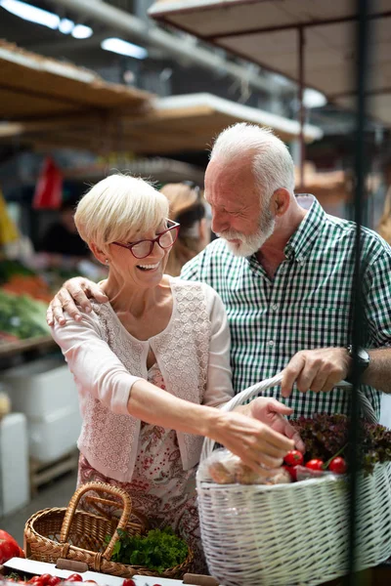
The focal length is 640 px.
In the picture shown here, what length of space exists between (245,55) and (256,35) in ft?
1.08

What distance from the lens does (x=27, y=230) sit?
23.5 ft

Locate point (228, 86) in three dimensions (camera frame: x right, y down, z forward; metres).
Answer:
(0.34, -2.16, 6.69)

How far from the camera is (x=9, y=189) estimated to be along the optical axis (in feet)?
20.3

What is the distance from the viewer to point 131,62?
3895 millimetres

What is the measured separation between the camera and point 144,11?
5.27 m

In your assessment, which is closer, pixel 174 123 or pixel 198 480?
pixel 198 480

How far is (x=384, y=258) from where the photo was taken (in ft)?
5.38

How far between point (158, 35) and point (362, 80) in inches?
189

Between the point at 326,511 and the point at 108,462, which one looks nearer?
the point at 326,511

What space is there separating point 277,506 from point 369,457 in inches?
8.4

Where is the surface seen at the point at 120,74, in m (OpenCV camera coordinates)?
(-0.42, -1.24, 3.63)

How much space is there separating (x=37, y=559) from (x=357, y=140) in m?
1.13

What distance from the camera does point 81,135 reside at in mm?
5004

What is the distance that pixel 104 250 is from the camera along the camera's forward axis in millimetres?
1451

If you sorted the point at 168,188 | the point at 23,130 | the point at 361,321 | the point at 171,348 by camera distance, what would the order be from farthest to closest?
the point at 23,130, the point at 168,188, the point at 171,348, the point at 361,321

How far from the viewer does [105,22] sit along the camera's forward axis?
4.64 meters

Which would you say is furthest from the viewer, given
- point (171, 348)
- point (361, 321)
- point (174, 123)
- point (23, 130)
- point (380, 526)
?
point (23, 130)

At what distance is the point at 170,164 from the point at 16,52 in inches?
98.3

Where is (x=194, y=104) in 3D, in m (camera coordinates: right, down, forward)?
(-0.01, -1.08, 3.66)

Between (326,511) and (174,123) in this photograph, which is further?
(174,123)

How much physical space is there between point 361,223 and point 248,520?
0.57 m

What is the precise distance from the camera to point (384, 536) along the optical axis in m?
1.30
